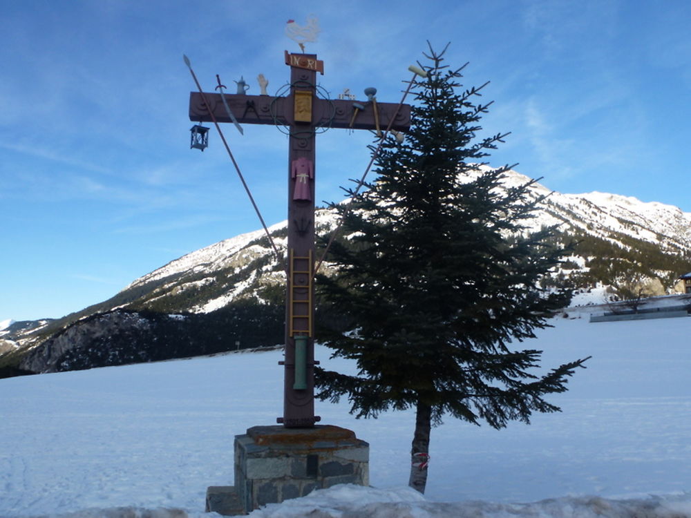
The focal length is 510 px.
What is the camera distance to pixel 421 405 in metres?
7.36

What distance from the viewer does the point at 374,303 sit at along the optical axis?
7.18 metres

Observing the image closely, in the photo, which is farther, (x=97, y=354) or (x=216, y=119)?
(x=97, y=354)

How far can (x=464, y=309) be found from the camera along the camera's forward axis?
23.0 feet

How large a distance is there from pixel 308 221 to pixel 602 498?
4.34 meters

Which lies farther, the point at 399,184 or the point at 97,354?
the point at 97,354

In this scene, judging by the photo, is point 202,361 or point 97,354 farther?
point 97,354

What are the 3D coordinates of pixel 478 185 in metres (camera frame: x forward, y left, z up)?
(7.48, -1.96, 1.09)

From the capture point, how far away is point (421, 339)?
248 inches

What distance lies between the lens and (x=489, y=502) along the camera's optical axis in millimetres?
3072

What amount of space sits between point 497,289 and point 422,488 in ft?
9.79

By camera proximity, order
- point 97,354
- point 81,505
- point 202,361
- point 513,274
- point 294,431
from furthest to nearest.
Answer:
point 97,354
point 202,361
point 81,505
point 513,274
point 294,431

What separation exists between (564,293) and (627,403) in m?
12.6

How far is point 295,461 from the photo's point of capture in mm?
5391

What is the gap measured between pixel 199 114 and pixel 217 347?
7125cm

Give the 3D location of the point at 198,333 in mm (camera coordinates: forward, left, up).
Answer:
(79188, 22934, -11710)

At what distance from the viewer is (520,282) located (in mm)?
6789

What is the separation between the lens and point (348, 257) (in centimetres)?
766

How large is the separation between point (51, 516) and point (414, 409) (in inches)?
655

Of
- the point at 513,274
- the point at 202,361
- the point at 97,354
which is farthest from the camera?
the point at 97,354

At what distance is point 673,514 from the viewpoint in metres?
2.82

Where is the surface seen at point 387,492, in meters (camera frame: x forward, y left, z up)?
(4.11, -0.34, -1.89)

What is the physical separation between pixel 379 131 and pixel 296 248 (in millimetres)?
1959
